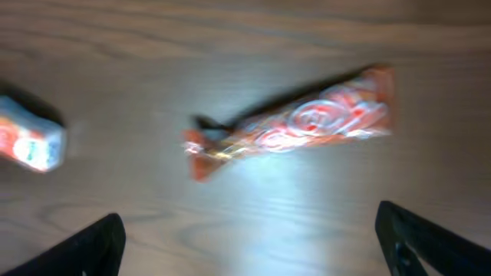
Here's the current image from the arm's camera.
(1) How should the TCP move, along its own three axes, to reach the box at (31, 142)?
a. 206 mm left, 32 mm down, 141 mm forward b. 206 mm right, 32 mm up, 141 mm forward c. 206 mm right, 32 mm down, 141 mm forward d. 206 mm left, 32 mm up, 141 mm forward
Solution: a
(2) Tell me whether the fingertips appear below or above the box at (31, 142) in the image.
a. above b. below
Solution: b
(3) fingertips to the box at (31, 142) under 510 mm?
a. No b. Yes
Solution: b
